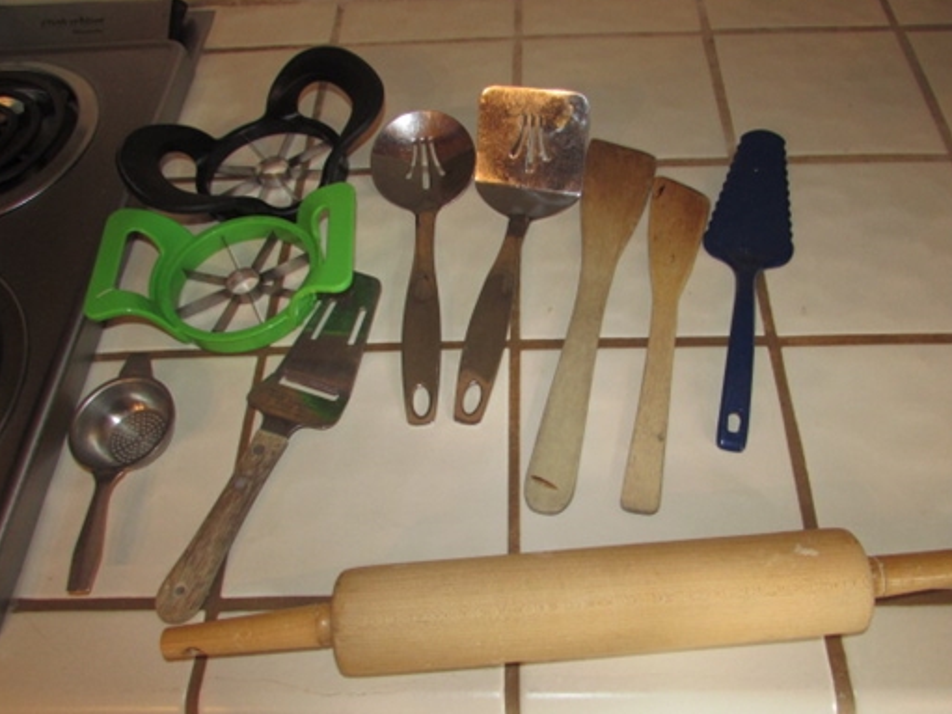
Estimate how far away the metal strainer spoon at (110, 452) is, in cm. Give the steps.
Opposite edges: (171, 392), (66, 591)
True size parallel to the image plane ≈ 14.3 cm
Size in pixels = √((171 - 66)² + (591 - 392)²) = 225 px
Focal length ≈ 720 px
Distance = focal length × true size / size in pixels = 720 × 14.3 / 225 = 45.8 cm
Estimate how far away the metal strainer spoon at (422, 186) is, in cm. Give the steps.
Opposite edges: (422, 111), (422, 424)
True size parallel to the image plane ≈ 24.6 cm
Size in pixels = 424 - 111 = 313 px
Distance = focal length × true size / size in pixels = 720 × 24.6 / 313 = 56.6 cm
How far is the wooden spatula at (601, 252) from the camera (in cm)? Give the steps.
Opposite edges: (625, 146), (549, 516)
True size parallel to the image plane ≈ 25.8 cm
Size in pixels = √((625 - 549)² + (516 - 146)²) = 378 px
Distance = focal length × true size / size in pixels = 720 × 25.8 / 378 = 49.1 cm
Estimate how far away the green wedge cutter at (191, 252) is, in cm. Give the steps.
Opposite edges: (86, 292), (353, 261)
True size parallel to the image plane ≈ 18.7 cm
Size in pixels = √((353 - 86)² + (292 - 261)²) = 269 px
Distance = focal length × true size / size in pixels = 720 × 18.7 / 269 = 50.1 cm
